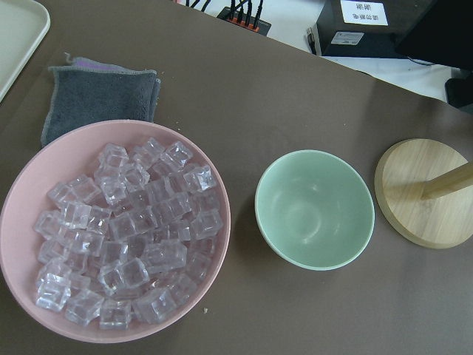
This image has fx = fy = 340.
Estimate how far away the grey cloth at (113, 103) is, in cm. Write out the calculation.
Physical size ≈ 12.8 cm
Opposite edges: (50, 105), (156, 103)
Size in pixels = √((156 − 50)² + (105 − 103)²) = 106 px
Distance = focal length × physical size ÷ size in pixels = 340 × 12.8 ÷ 106 = 41.1 cm
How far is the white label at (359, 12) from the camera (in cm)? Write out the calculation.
Physical size ≈ 7.9 cm
Opposite edges: (342, 11), (385, 14)
Size in pixels = √((385 − 342)² + (14 − 11)²) = 43 px
Distance = focal length × physical size ÷ size in pixels = 340 × 7.9 ÷ 43 = 62.5 cm
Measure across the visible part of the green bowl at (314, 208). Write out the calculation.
Physical size ≈ 13.3 cm
Opposite edges: (270, 165), (359, 254)
Size in pixels = √((359 − 270)² + (254 − 165)²) = 126 px
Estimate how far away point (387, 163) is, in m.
0.45
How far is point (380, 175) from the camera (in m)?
0.45
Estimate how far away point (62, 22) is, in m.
0.47
